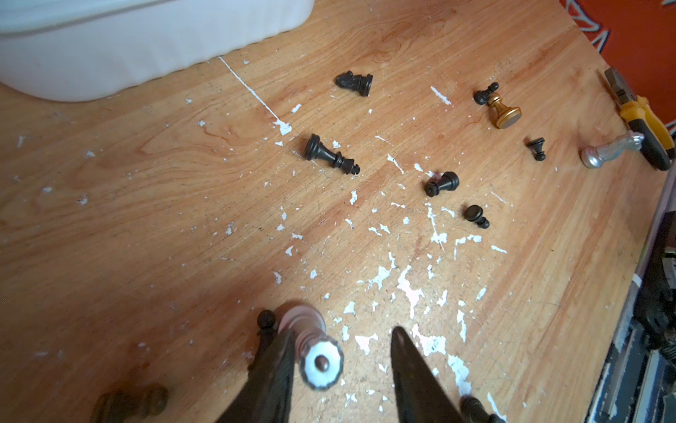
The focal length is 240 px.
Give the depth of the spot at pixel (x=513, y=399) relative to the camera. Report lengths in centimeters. The distance between the lens and the spot at pixel (x=513, y=399) is 19.0 centimeters.
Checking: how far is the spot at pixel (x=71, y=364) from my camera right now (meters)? The depth of the spot at pixel (x=71, y=364) is 0.119 meters.
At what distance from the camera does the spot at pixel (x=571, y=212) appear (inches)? In camera coordinates, the spot at pixel (x=571, y=212) has a depth of 10.7 inches.
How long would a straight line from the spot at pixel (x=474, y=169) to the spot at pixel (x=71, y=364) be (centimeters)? The real-world distance between the spot at pixel (x=474, y=169) and the spot at pixel (x=71, y=364) is approximately 31.7 centimeters.
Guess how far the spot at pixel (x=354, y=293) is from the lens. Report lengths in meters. In this image, the depth of the spot at pixel (x=354, y=293) is roughly 0.172 meters.
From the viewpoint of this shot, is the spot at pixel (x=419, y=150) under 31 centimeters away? yes
